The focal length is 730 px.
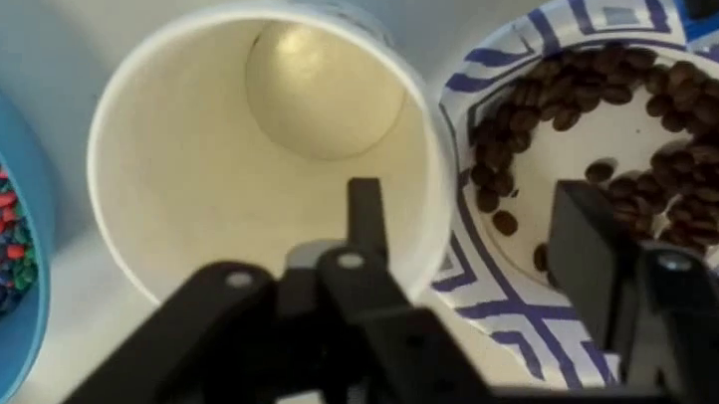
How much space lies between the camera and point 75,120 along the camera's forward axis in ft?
0.94

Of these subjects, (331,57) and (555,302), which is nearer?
(331,57)

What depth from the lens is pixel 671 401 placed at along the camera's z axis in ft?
0.31

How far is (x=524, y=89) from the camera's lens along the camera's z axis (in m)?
0.26

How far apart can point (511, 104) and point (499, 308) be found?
0.250ft

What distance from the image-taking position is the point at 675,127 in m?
0.27

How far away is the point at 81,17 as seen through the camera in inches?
10.60

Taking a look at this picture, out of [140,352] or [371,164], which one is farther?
[371,164]

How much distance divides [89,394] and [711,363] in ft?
0.26

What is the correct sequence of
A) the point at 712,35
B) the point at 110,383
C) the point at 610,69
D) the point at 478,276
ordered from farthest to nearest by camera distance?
the point at 478,276, the point at 610,69, the point at 712,35, the point at 110,383

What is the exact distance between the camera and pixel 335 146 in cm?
27.9

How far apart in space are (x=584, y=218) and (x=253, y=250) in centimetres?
11.9

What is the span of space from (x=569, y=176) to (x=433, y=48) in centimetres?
7.1

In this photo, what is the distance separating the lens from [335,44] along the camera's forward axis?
0.26 meters

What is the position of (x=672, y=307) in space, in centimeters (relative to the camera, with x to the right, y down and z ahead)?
(4.6, 1.6, 11.2)

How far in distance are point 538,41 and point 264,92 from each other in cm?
10.2

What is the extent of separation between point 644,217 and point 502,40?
101 millimetres

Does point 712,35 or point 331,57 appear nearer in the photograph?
point 712,35

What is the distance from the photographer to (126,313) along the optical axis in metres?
0.32

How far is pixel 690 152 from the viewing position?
269 mm

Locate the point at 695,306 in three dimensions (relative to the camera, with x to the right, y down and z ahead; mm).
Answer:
(51, 16, 113)

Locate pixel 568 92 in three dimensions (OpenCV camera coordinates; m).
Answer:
(0.074, -0.039, 0.260)

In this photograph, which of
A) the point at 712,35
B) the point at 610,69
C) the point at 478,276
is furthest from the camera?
the point at 478,276
